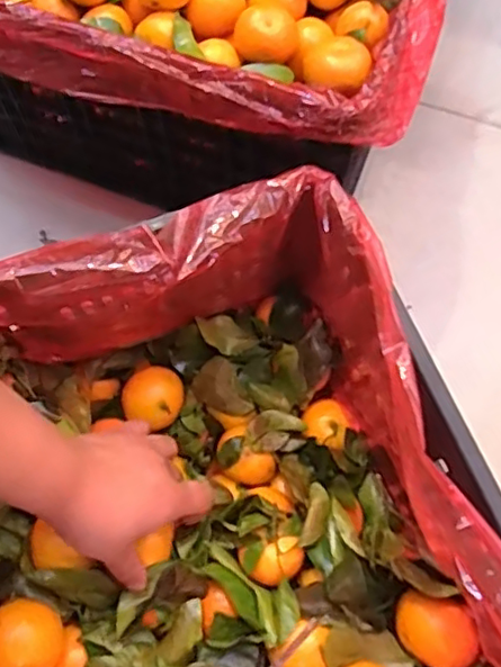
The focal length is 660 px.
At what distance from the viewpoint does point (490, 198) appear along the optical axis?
765mm

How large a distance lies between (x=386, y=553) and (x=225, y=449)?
0.492 ft

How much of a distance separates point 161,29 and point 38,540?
15.78 inches

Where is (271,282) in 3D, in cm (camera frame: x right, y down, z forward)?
(1.9, -4.7, 60.1)

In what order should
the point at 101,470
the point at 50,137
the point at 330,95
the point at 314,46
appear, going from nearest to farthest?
the point at 101,470, the point at 330,95, the point at 314,46, the point at 50,137

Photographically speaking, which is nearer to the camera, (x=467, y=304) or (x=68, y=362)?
(x=68, y=362)

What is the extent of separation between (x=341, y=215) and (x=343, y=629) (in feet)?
0.898

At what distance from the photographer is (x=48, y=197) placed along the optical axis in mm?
752

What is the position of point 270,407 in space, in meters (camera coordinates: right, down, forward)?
(0.016, 0.060, 0.577)

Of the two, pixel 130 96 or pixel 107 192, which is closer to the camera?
pixel 130 96

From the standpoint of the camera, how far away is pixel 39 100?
2.086ft

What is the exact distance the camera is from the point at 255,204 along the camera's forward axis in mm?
456

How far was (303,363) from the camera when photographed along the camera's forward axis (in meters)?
0.573

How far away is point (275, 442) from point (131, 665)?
19.0cm

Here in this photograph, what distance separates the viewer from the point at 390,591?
0.498m

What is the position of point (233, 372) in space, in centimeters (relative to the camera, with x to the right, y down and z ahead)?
(-1.5, 3.2, 58.2)

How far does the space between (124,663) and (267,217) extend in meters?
0.309

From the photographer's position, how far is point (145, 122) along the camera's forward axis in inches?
24.24

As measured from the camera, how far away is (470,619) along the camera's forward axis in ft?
1.545

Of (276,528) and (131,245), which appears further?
(276,528)

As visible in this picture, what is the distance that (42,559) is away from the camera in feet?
1.516

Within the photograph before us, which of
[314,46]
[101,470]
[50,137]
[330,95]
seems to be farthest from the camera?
[50,137]

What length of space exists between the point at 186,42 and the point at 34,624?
0.436 metres
